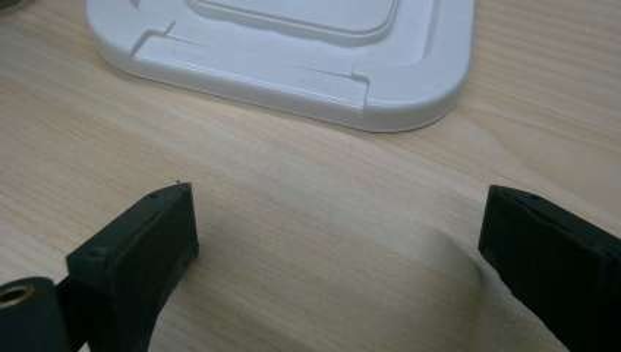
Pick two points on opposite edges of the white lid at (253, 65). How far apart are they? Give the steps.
Real size ≈ 14.2 cm
Edge pixels: (116, 65), (467, 65)
Size in pixels = 467 - 116 = 351 px
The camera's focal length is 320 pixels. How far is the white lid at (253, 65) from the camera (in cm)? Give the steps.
Depth = focal length * real size / size in pixels = 320 * 14.2 / 351 = 12.9 cm
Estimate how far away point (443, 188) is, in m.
0.11
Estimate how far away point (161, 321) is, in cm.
8.8
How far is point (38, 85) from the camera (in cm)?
12.8
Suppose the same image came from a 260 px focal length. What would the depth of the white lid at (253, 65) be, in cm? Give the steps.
Depth = focal length * real size / size in pixels = 260 * 14.2 / 351 = 10.5 cm
